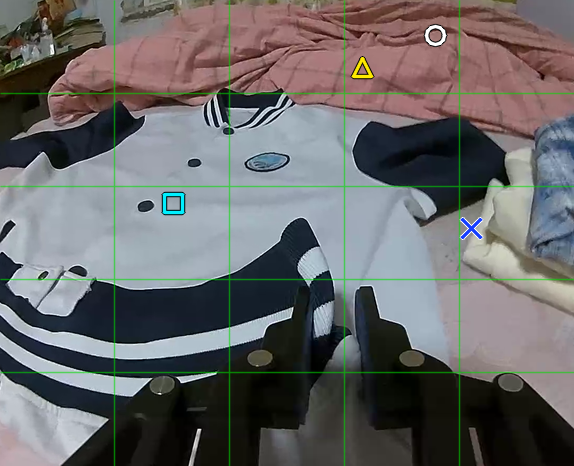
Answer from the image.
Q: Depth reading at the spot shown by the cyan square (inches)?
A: 12.5
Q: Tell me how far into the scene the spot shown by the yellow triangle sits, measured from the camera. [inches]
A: 21.7
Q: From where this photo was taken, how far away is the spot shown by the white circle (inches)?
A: 20.2
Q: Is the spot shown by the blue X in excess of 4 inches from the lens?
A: Yes.
